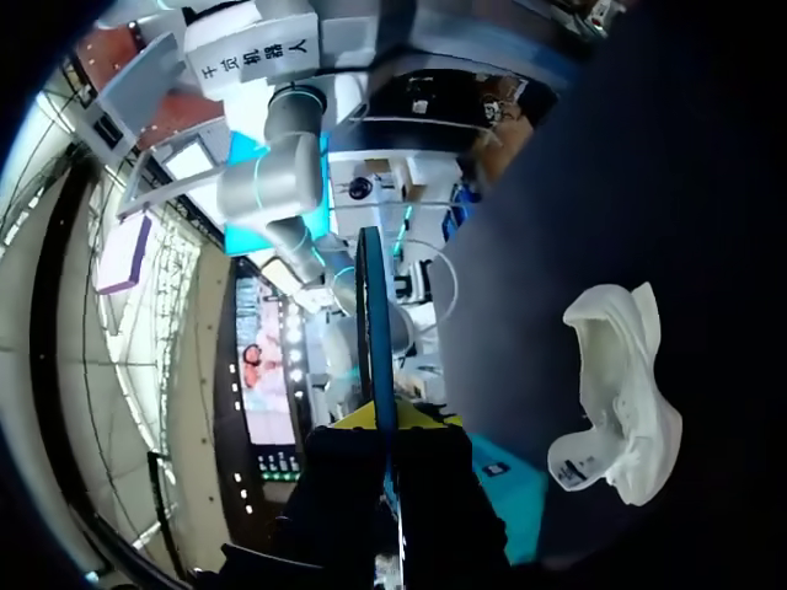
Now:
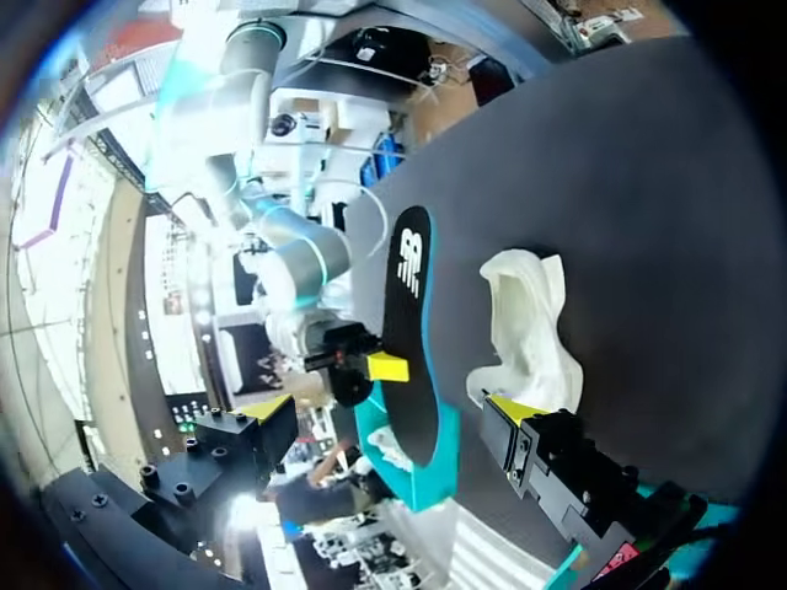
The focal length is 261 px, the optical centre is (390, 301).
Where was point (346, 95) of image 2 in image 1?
[413, 151]
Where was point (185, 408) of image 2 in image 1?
[270, 458]
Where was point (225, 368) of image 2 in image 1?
[317, 423]
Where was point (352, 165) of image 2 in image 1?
[434, 221]
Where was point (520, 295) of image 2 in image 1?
[611, 340]
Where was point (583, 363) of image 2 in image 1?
[682, 411]
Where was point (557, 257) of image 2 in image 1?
[647, 285]
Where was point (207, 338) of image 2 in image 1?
[299, 395]
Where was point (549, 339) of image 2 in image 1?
[645, 388]
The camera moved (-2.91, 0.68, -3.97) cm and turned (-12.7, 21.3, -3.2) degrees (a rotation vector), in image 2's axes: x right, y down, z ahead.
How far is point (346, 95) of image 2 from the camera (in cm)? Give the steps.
Same point in image 1: (413, 151)
Lens distortion: too large to triangulate
Depth ~ 145.8 cm
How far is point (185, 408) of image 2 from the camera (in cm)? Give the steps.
Same point in image 1: (270, 458)
Lens distortion: too large to triangulate
Depth ~ 450.1 cm
